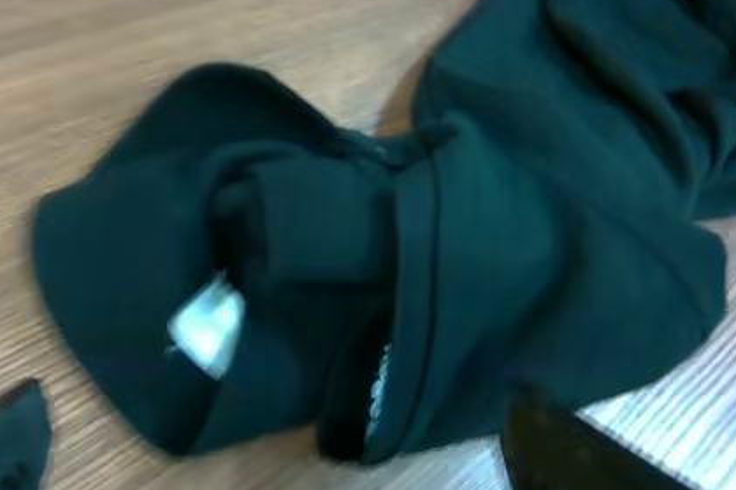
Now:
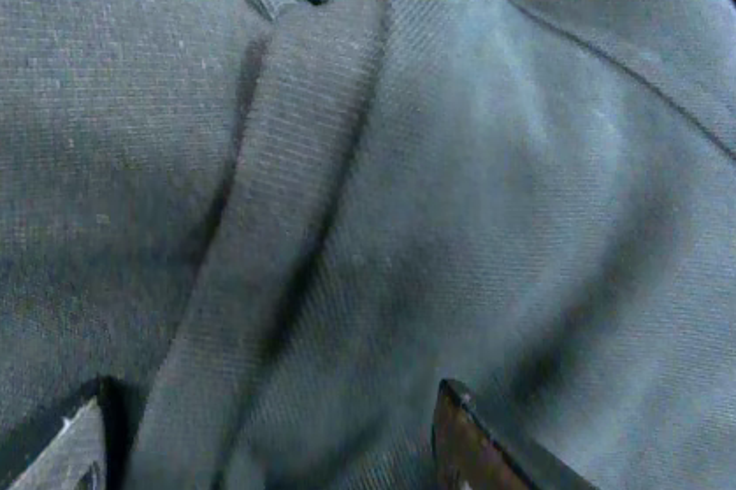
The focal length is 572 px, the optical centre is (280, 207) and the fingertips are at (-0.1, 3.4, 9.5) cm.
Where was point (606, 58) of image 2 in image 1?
[544, 178]
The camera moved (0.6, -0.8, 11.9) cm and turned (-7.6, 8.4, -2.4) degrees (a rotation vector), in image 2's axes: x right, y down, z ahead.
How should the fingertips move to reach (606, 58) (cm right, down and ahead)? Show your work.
Match in image 1: (544, 178)
Lens distortion: small
Corrected for the turn = (544, 178) rotated by (7.6, -8.4, 2.4) degrees = (453, 114)
Parallax in x = 453 - 606 = -153 px
Pixels from centre = 453 - 280 = 173 px
Depth = (focal length * move right - pixels from centre * move ahead) / parallax = (572 * 0.6 - 173 * 11.9) / (-153) = (343.2 - 2058.7) / (-153) = -1715.5 / (-153) = 11.2 cm
Right of the camera = (x - centre x) * depth / focal length = (606 - 280) * 11.2 / 572 = 6.4 cm
Down from the camera = (y - centre y) * depth / focal length = (58 - 207) * 11.2 / 572 = -2.9 cm
Offset = (right, down, depth) - fingertips = (6.4, -2.9, 11.2) - (-0.1, 3.4, 9.5) = (6.5, -6.3, 1.7) cm
Between the fingers? no
